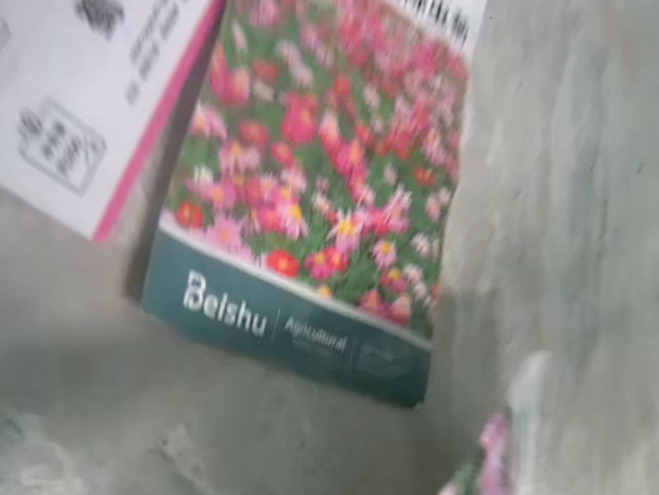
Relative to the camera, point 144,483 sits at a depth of 149 millimetres.
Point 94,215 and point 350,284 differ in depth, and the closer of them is point 94,215.
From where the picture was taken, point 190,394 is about 160 millimetres away.
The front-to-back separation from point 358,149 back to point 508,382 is 43 millimetres.
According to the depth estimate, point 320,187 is 194 millimetres from the camera.
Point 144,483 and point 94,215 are 65 millimetres apart.
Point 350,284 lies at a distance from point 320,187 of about 31 millimetres.
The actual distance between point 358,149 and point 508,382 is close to 115 millimetres.
